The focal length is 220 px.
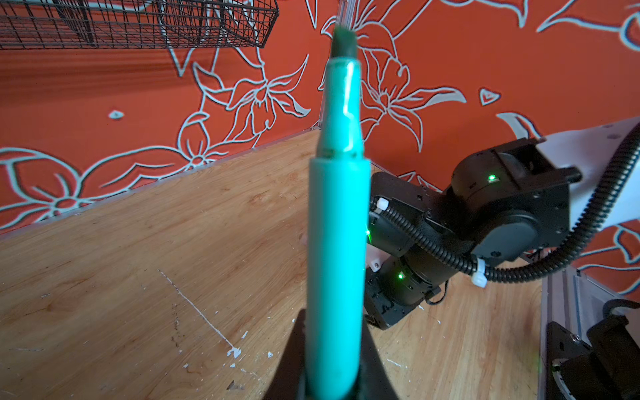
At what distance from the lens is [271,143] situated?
2.307ft

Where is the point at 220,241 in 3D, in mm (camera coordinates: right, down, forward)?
(-190, 84, 407)

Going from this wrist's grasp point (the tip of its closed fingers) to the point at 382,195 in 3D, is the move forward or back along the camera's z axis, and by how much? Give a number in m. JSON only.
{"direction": "forward", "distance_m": 0.106}

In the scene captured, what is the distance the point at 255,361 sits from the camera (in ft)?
0.961

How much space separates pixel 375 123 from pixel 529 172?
23.32 inches

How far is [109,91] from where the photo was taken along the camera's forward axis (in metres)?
0.376

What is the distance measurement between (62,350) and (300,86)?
679mm

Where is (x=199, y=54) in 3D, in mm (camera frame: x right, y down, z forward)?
(-250, -255, 444)

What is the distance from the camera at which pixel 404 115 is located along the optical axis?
66.4 cm

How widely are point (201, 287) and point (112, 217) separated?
220 mm

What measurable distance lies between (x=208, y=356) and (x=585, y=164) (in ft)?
1.361

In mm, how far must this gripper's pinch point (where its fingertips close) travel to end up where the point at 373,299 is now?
198

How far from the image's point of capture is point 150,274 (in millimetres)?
344

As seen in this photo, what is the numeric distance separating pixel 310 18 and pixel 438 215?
610 mm

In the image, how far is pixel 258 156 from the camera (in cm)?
61.3

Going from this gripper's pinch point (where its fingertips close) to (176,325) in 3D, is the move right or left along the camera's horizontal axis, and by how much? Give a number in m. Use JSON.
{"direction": "left", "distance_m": 0.202}

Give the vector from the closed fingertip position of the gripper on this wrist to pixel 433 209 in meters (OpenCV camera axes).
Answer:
(0.101, -0.036, 0.114)

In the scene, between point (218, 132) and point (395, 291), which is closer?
point (395, 291)

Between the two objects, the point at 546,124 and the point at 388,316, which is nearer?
the point at 388,316

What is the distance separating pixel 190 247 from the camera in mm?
389

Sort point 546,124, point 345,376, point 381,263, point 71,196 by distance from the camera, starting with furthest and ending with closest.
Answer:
1. point 546,124
2. point 71,196
3. point 381,263
4. point 345,376

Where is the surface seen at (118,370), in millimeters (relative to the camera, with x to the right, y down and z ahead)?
(-243, 195, 263)

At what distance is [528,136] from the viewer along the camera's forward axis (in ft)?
1.651

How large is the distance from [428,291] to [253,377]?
23.7 centimetres

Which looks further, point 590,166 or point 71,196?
point 71,196

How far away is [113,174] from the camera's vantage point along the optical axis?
1.434 feet

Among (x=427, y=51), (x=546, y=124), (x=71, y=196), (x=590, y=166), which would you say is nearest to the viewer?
(x=590, y=166)
